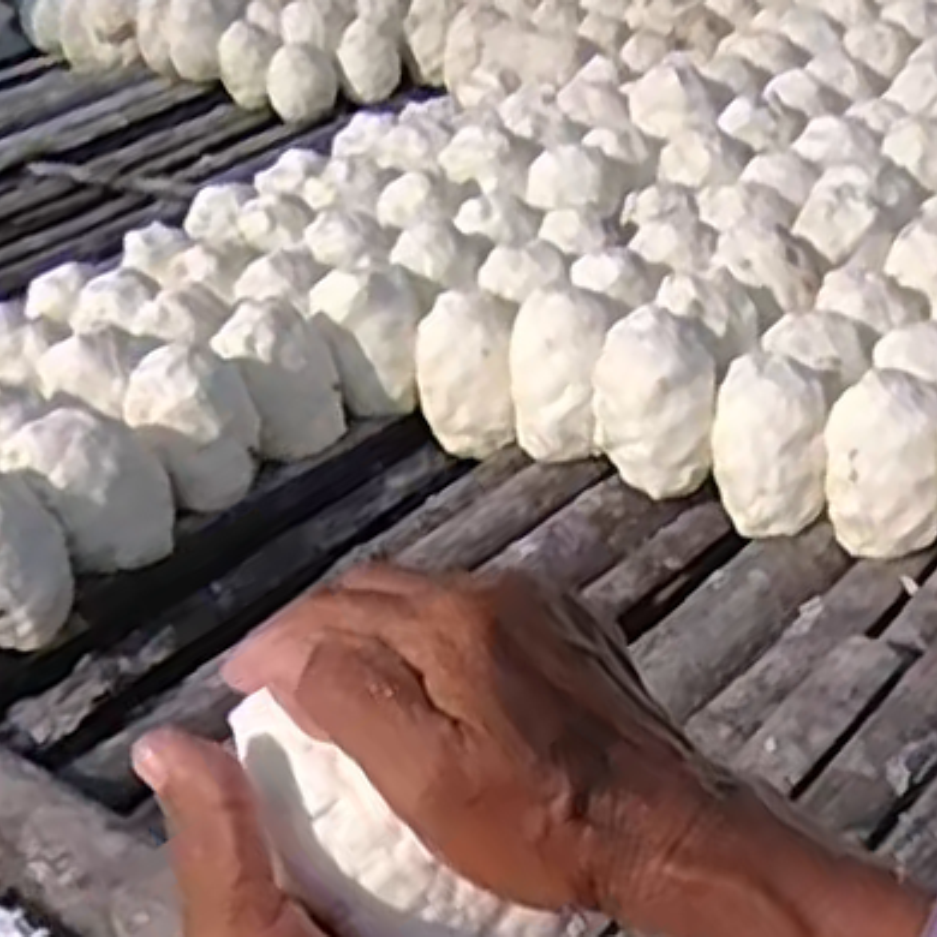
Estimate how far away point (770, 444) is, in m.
0.890
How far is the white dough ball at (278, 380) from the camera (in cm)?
100.1
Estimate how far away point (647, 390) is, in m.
0.911
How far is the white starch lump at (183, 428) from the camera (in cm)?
93.6
